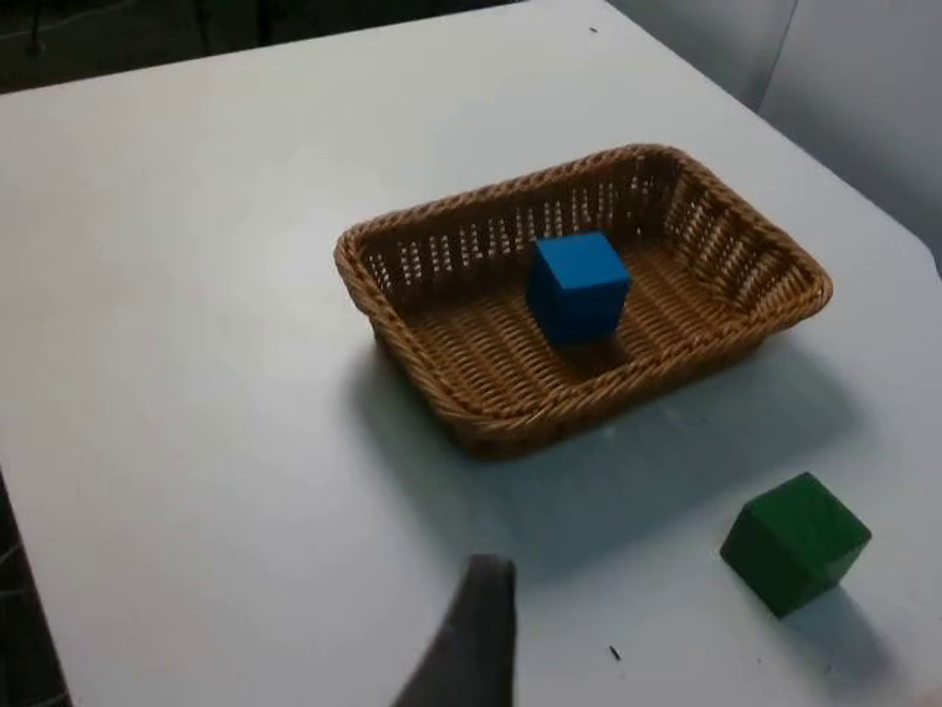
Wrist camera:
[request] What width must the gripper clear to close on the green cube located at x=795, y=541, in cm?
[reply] 6.8 centimeters
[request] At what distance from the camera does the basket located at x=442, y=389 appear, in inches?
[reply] 19.4 inches
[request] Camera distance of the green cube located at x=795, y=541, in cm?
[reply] 46.9 centimeters
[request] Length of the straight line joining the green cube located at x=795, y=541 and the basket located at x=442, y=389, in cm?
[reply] 20.2 centimeters
